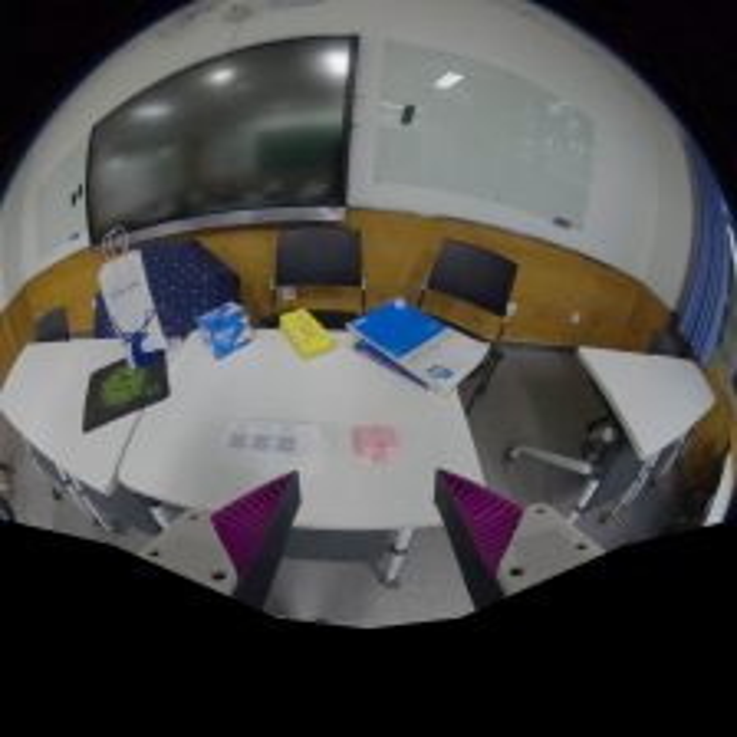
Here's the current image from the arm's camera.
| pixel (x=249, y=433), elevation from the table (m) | 0.029 |
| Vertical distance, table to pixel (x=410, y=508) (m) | 0.000 |
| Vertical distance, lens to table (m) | 0.443 |
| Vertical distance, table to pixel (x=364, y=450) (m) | 0.019 |
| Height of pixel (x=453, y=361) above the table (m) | 0.030 |
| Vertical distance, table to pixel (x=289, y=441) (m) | 0.027 |
